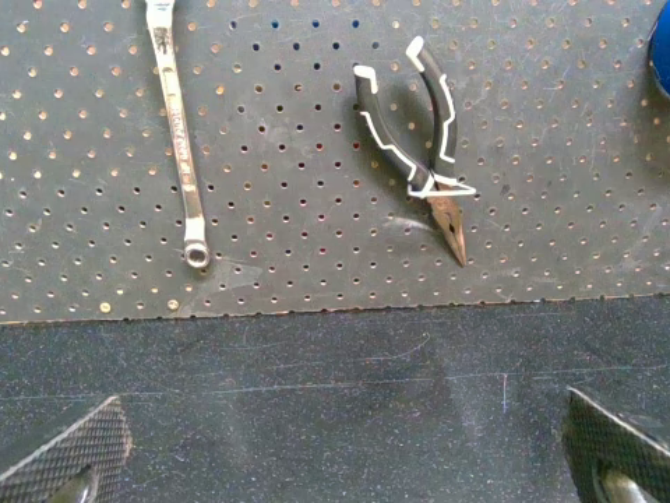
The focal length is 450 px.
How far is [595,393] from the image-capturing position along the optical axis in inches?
11.37

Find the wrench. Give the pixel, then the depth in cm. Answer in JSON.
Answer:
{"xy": [179, 133], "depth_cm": 29.8}

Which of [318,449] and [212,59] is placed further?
[212,59]

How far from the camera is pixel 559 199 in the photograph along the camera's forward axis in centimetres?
34.1

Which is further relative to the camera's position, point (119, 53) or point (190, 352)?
point (190, 352)

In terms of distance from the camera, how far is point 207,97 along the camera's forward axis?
0.297 meters

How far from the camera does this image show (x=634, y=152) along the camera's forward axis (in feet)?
1.086

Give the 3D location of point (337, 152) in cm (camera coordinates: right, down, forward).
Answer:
(0.2, -6.9, 31.7)

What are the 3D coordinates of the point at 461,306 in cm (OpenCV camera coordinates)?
(10.2, 4.5, 36.6)

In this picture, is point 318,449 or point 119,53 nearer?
point 318,449

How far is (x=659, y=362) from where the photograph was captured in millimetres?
312

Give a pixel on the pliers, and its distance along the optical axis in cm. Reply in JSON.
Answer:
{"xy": [444, 132], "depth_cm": 29.7}

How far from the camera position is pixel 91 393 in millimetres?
288

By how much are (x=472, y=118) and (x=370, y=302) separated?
15.7 cm

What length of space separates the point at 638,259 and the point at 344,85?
27.3 centimetres

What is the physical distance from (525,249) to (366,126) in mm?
159

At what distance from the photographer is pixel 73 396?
0.287m

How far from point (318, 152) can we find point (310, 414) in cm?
17.3

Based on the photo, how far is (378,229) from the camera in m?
0.341
